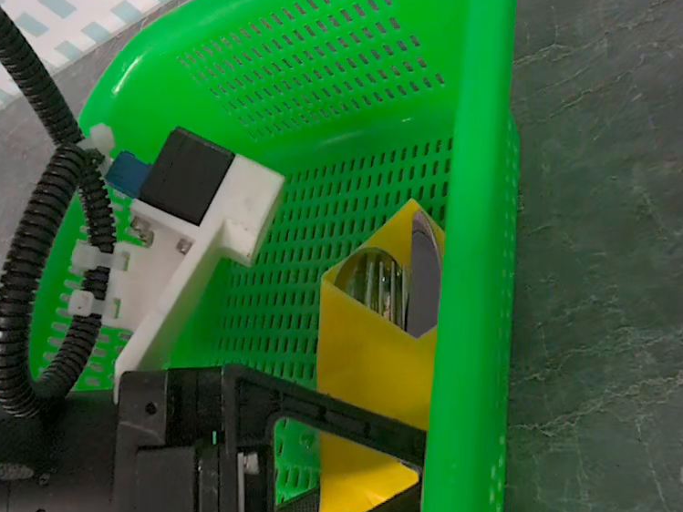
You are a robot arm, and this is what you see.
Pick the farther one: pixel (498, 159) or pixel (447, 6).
pixel (447, 6)
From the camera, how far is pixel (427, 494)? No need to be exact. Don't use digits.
one hundred fifty-three millimetres
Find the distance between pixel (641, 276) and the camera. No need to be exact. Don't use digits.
two hundred twenty-eight millimetres
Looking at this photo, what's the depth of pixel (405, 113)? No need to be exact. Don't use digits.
three hundred eleven millimetres
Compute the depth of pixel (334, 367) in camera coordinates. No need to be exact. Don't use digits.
two hundred sixty-four millimetres
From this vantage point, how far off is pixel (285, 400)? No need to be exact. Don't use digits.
one hundred seventy-seven millimetres
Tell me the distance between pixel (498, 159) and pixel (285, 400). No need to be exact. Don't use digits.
eighty-eight millimetres
